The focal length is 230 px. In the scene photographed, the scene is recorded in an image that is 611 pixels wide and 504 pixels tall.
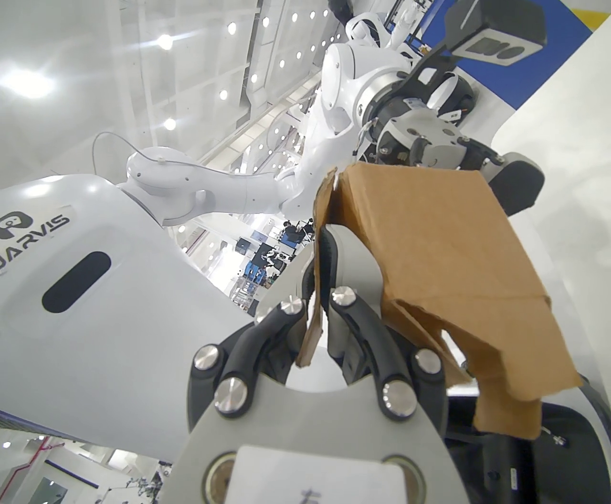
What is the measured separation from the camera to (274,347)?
7.5 cm

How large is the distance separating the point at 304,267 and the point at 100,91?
5.11 meters

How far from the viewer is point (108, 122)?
3.60 metres

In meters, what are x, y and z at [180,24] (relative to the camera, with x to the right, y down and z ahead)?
(-2.273, -3.678, 3.608)

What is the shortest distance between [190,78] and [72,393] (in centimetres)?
581.3

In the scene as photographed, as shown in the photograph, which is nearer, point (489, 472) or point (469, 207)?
point (469, 207)

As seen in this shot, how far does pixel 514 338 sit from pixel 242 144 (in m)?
7.02

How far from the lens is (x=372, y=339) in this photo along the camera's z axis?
0.223 ft

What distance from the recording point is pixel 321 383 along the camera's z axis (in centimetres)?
34.5

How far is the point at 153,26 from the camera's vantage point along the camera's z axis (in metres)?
3.31

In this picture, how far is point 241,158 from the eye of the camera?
6.33 meters

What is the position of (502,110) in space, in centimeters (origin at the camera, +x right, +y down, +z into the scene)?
(122.4, -85.6, 145.6)

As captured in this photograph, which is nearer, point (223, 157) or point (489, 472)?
point (489, 472)

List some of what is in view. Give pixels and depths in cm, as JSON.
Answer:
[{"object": "carton", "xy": [429, 248], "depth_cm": 10.9}]

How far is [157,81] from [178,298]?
5345 millimetres

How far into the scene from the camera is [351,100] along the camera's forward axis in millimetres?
263

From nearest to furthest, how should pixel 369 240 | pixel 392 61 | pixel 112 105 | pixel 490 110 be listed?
pixel 369 240, pixel 392 61, pixel 490 110, pixel 112 105

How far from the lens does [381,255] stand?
0.10 metres
